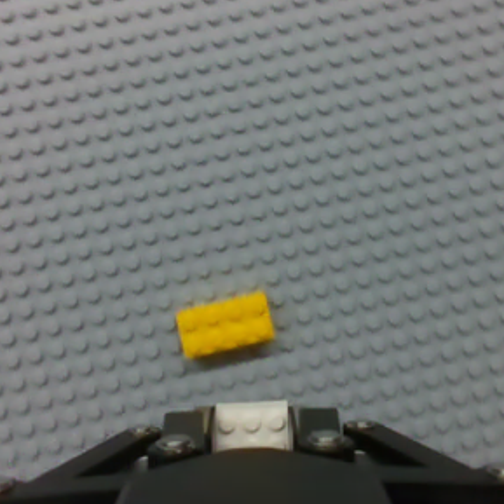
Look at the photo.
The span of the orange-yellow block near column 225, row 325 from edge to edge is 1.8 cm.
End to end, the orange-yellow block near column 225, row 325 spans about 3.3 cm.
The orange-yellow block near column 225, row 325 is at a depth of 27.5 cm.
